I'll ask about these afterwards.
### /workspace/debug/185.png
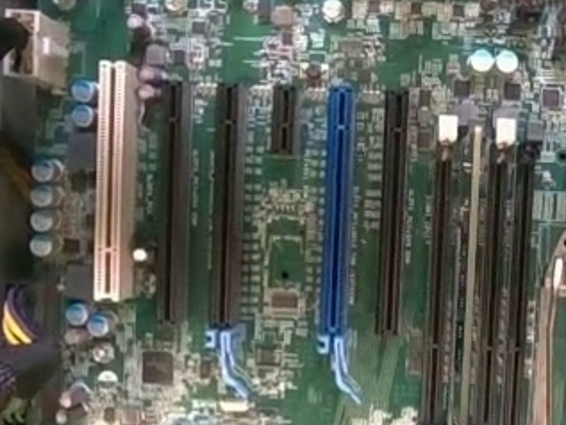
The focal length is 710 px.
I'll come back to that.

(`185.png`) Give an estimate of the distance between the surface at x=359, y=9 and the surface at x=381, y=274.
3.8 inches
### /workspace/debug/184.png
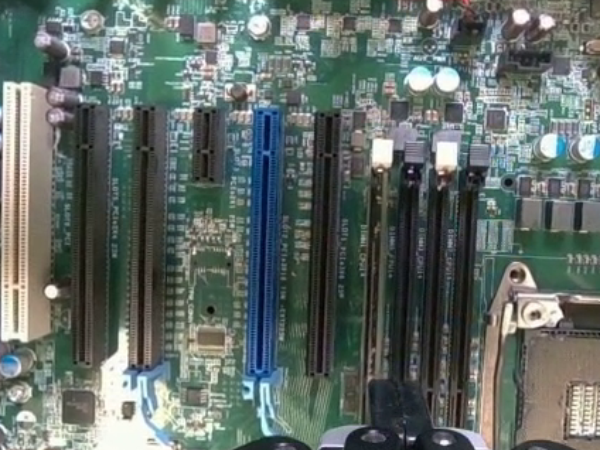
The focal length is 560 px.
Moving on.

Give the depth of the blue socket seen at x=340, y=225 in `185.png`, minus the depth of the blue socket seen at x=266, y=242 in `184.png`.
2.6 inches
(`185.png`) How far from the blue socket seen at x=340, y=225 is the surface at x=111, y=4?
4.6 inches
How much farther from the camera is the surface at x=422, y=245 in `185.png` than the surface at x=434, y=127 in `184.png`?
2.7 inches
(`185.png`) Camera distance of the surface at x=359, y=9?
10.3 inches
